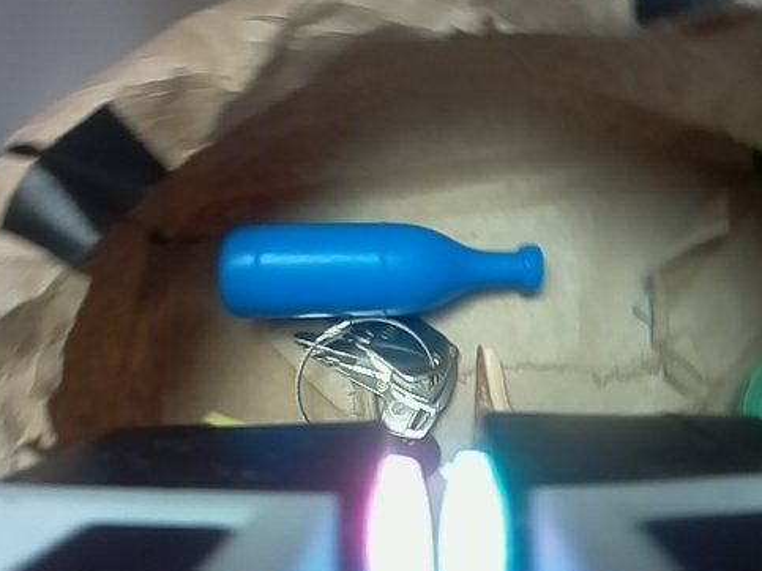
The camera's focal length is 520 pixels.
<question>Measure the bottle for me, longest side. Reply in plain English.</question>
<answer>The length of the bottle is about 11.3 centimetres.</answer>
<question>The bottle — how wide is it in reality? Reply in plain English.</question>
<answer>From the image, the width of the bottle is estimated at 3.1 centimetres.</answer>
